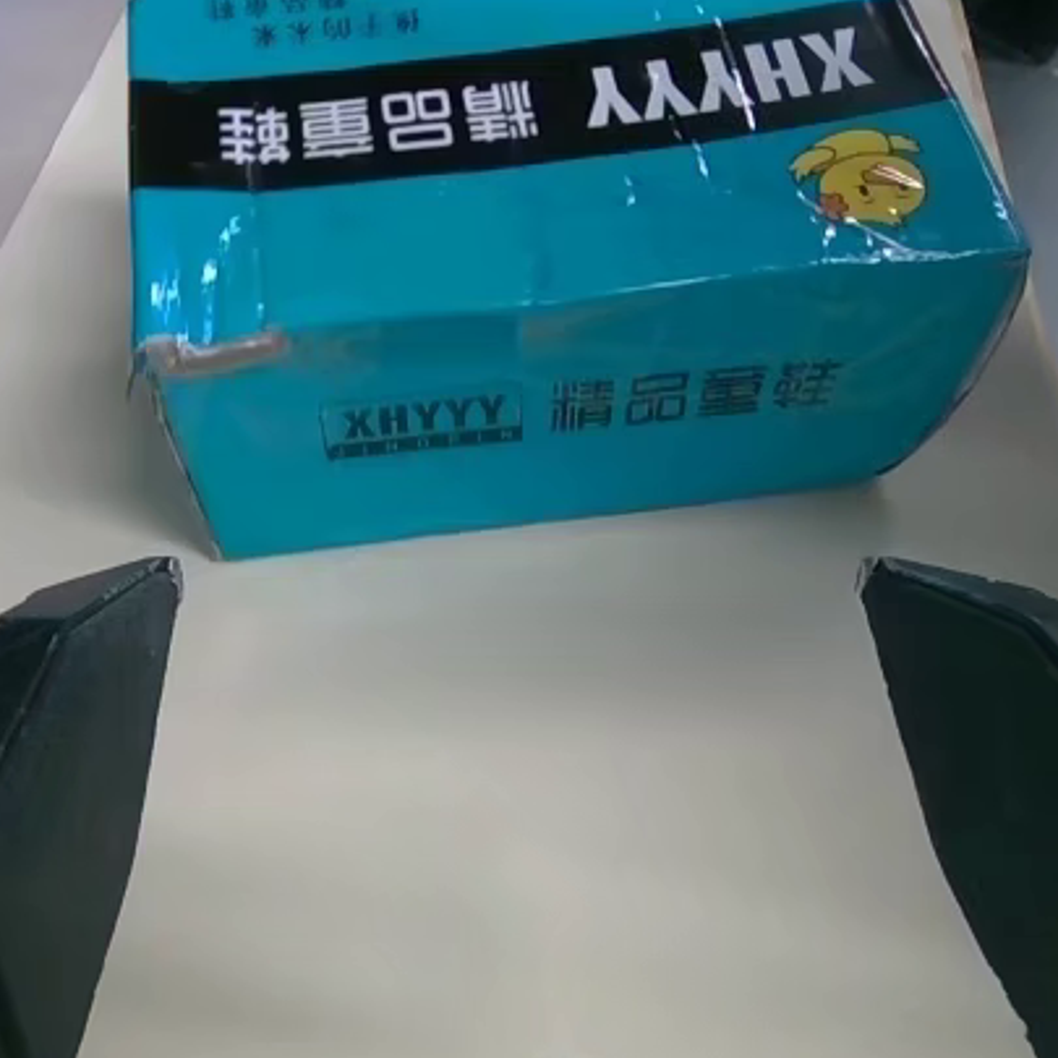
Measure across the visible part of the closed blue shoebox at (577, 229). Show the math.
Real span ~ 20.7 cm
Edges: (134, 281), (1000, 180)
Span in the image = sqrt((1000 - 134)**2 + (281 - 180)**2) = 872 px
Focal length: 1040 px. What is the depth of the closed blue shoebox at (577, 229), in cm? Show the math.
Distance = focal length * real span / span in the image = 1040 * 20.7 / 872 = 24.7 cm
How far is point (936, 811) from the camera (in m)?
0.087
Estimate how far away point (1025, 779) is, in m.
0.074
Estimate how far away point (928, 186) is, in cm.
24.4
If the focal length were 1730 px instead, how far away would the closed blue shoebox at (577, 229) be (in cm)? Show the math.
Distance = focal length * real span / span in the image = 1730 * 20.7 / 872 = 41.1 cm
